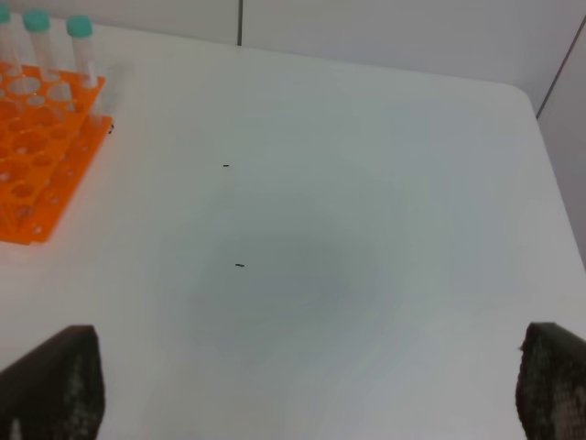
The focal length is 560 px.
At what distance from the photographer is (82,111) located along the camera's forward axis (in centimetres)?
51.2

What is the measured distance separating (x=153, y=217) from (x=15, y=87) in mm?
164

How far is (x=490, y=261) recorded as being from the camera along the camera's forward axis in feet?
1.697

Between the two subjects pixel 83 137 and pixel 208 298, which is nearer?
pixel 208 298

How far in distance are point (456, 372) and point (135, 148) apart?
36.8cm

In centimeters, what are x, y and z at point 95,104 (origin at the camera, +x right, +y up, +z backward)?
(-19.1, 11.1, -53.9)

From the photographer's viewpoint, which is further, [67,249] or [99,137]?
[99,137]

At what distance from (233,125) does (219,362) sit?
11.14 inches

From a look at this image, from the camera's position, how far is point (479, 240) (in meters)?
0.533

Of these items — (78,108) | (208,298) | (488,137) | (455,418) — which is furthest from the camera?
(488,137)

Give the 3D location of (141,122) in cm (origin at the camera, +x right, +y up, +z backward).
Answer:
(-16.3, 10.4, -59.4)

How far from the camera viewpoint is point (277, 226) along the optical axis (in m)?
0.516

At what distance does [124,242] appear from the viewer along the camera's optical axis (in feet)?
1.588

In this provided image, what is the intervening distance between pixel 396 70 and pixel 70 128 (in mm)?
414

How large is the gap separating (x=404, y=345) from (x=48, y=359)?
38.1 centimetres

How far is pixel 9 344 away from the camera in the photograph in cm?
41.0

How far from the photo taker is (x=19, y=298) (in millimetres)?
436

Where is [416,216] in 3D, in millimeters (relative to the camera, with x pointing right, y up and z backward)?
(118, 4, -545)

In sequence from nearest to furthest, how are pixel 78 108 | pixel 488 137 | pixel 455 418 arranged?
pixel 455 418 < pixel 78 108 < pixel 488 137

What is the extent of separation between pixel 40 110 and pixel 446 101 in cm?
45.4

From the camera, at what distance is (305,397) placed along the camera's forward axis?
408 millimetres

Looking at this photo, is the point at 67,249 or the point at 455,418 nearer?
the point at 455,418

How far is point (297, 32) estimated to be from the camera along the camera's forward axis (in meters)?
0.702
